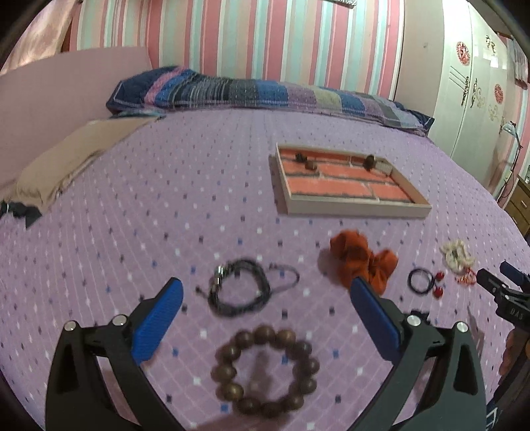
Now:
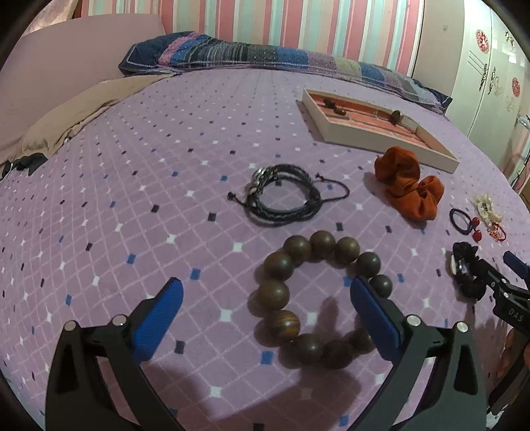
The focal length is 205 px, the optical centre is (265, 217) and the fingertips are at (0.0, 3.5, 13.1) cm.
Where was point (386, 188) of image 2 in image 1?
[340, 265]
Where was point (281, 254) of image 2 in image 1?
[231, 345]
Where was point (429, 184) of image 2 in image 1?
[381, 261]
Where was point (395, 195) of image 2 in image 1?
[345, 275]
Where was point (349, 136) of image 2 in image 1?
[311, 207]
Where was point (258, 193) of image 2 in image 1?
[218, 291]
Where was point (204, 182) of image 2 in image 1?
[178, 274]
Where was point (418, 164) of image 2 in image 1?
[366, 247]
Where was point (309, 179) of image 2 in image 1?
[262, 272]
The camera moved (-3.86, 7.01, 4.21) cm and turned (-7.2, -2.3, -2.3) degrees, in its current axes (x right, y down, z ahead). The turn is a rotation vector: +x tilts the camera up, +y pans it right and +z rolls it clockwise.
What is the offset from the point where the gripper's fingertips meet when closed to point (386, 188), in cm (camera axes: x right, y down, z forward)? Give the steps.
Match in image 1: (340, 265)
Lens distortion: too large to triangulate
Depth ≈ 20.4 cm
Right of the camera ≈ 14.0 cm
Down from the camera ≈ -3.4 cm
Offset = (right, down, depth) − fingertips = (14.0, -3.4, 20.4) − (0.0, 3.5, 13.1) = (14.0, -6.9, 7.3) cm
Between the fingers? no
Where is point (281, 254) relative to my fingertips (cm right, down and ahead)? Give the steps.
Match in image 1: (231, 345)
Lens distortion: too large to triangulate
Depth ≈ 12.6 cm
Right of the camera = (x − centre x) × depth / focal length = (281 − 265) × 12.6 / 205 = 1.0 cm
Down from the camera = (y − centre y) × depth / focal length = (254 − 217) × 12.6 / 205 = 2.3 cm
Offset = (right, down, depth) − fingertips = (1.0, 2.3, 12.6) − (0.0, 3.5, 13.1) = (1.0, -1.2, -0.5) cm
Between the fingers? maybe
